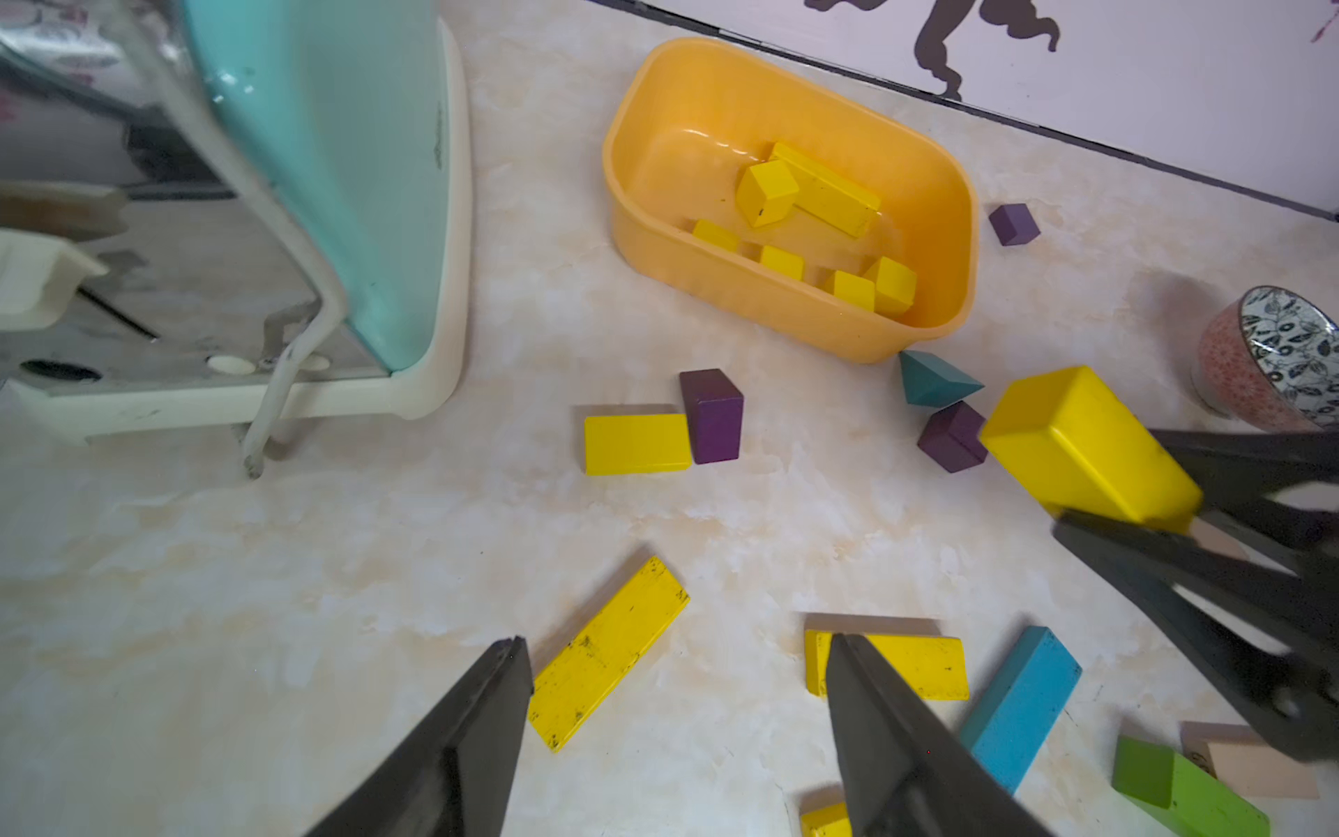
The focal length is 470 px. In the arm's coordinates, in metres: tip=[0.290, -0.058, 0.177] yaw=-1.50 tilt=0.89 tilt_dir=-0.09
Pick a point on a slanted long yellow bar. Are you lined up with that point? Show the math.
Slanted long yellow bar: pixel (609, 653)
Where the gripper would land, going straight down: (616, 636)
Error right in the image ≈ -0.003 m
Error up in the image ≈ -0.007 m
Image right, in the arm's axes = (cos(yaw), sin(yaw)) = (cos(-1.50), sin(-1.50)) = (0.071, -0.997)
Image up, in the arm's axes = (-sin(yaw), cos(yaw)) = (0.997, 0.071)
Move = error right · image right + error up · image up = -0.003 · (0.071, -0.997) + (-0.007) · (0.997, 0.071) = (-0.007, 0.002) m
Target = tip + move = (0.290, -0.058) + (-0.007, 0.002) = (0.283, -0.056) m
Distance to move = √((-0.007)² + 0.002²) = 0.007 m
Lined up (within 0.02 m)? 0.007 < 0.02, so yes
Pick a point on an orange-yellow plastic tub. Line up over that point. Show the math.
Orange-yellow plastic tub: pixel (762, 313)
Where the gripper would land, going straight down: (616, 636)
Error right in the image ≈ 0.087 m
Error up in the image ≈ 0.178 m
Image right, in the arm's axes = (cos(yaw), sin(yaw)) = (cos(-1.50), sin(-1.50)) = (0.071, -0.997)
Image up, in the arm's axes = (-sin(yaw), cos(yaw)) = (0.997, 0.071)
Move = error right · image right + error up · image up = 0.087 · (0.071, -0.997) + 0.178 · (0.997, 0.071) = (0.184, -0.074) m
Target = tip + move = (0.290, -0.058) + (0.184, -0.074) = (0.474, -0.132) m
Distance to move = √(0.184² + (-0.074)²) = 0.198 m
Lined up already (within 0.02 m)? 0.198 ≥ 0.02, so no
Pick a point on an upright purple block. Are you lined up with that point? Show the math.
Upright purple block: pixel (712, 417)
Where the gripper would land, going straight down: (616, 636)
Error right in the image ≈ 0.051 m
Error up in the image ≈ 0.109 m
Image right, in the arm's axes = (cos(yaw), sin(yaw)) = (cos(-1.50), sin(-1.50)) = (0.071, -0.997)
Image up, in the arm's axes = (-sin(yaw), cos(yaw)) = (0.997, 0.071)
Move = error right · image right + error up · image up = 0.051 · (0.071, -0.997) + 0.109 · (0.997, 0.071) = (0.112, -0.043) m
Target = tip + move = (0.290, -0.058) + (0.112, -0.043) = (0.402, -0.101) m
Distance to move = √(0.112² + (-0.043)²) = 0.120 m
Lined up (within 0.02 m)? 0.120 ≥ 0.02, so no
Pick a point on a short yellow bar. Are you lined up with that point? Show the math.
Short yellow bar: pixel (637, 443)
Where the gripper would land, going straight down: (616, 636)
Error right in the image ≈ 0.008 m
Error up in the image ≈ 0.094 m
Image right, in the arm's axes = (cos(yaw), sin(yaw)) = (cos(-1.50), sin(-1.50)) = (0.071, -0.997)
Image up, in the arm's axes = (-sin(yaw), cos(yaw)) = (0.997, 0.071)
Move = error right · image right + error up · image up = 0.008 · (0.071, -0.997) + 0.094 · (0.997, 0.071) = (0.094, -0.001) m
Target = tip + move = (0.290, -0.058) + (0.094, -0.001) = (0.384, -0.059) m
Distance to move = √(0.094² + (-0.001)²) = 0.094 m
Lined up (within 0.02 m)? 0.094 ≥ 0.02, so no
